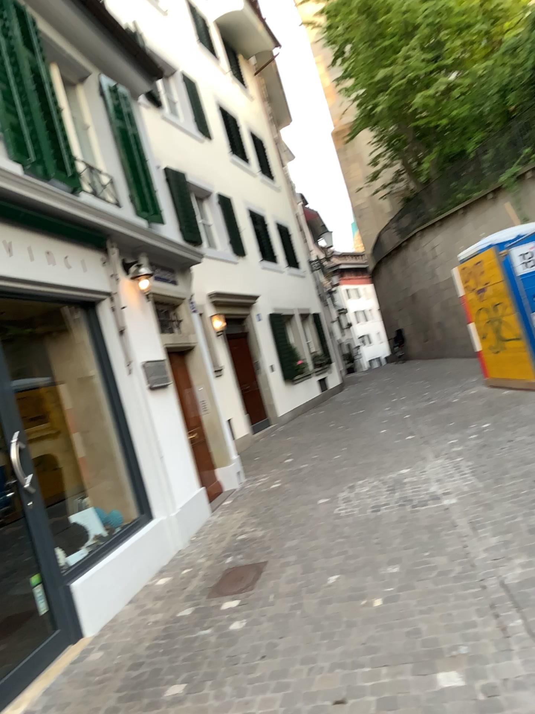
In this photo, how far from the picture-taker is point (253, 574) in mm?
4207

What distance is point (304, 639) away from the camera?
3105mm

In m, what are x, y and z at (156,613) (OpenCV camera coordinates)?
(-0.75, 1.73, 3.97)

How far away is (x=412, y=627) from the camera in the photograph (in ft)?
9.58

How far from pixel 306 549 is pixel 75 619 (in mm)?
1662

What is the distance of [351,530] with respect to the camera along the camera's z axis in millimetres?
4598

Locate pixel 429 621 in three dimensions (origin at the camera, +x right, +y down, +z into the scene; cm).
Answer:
(79, 132, 293)

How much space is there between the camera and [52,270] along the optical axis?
4.55 meters

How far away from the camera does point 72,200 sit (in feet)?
15.4

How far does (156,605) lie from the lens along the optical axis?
412 cm

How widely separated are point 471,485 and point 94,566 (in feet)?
9.94

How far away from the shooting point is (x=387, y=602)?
3252mm

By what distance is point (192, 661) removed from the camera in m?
3.18

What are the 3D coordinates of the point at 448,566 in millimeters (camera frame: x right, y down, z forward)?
(1063, 1245, 3502)
